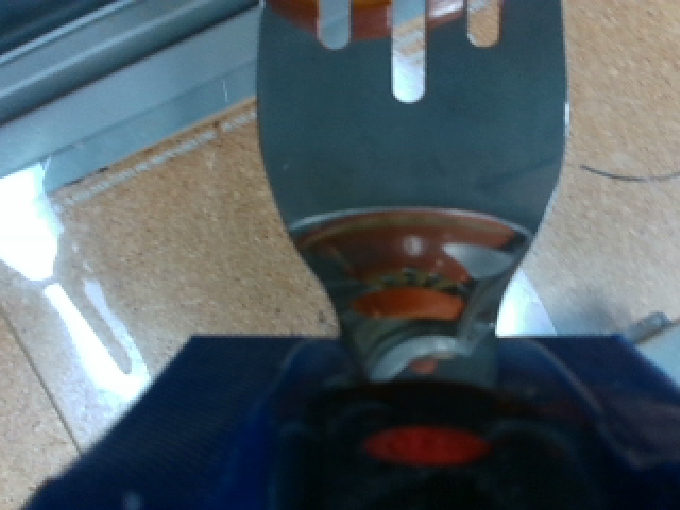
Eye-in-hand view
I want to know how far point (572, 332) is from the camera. 27.5 centimeters, roughly.
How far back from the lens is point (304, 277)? Estimated at 26.8 centimeters.
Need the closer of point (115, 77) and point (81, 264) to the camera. Point (115, 77) is in front.
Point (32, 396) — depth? Estimated at 25.8 centimeters.
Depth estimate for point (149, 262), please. It's 26.4 centimeters away.
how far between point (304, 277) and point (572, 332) Looks like 11.5 centimeters.
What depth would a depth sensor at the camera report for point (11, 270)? I'd say 26.0 centimeters.
